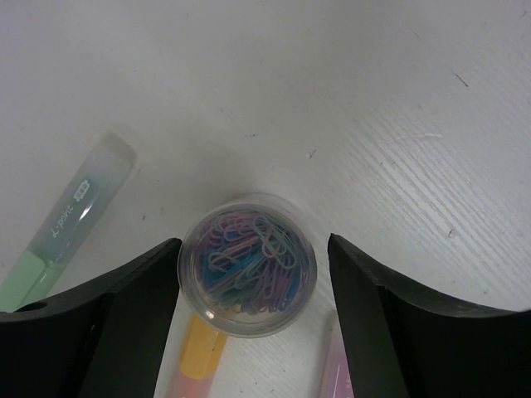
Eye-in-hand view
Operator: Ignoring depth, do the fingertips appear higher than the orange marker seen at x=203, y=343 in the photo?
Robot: yes
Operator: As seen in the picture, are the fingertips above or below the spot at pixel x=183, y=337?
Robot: above
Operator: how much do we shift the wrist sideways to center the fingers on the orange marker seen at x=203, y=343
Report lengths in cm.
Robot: 3.0 cm left
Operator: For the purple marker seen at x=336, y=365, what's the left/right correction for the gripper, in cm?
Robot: 4.4 cm right
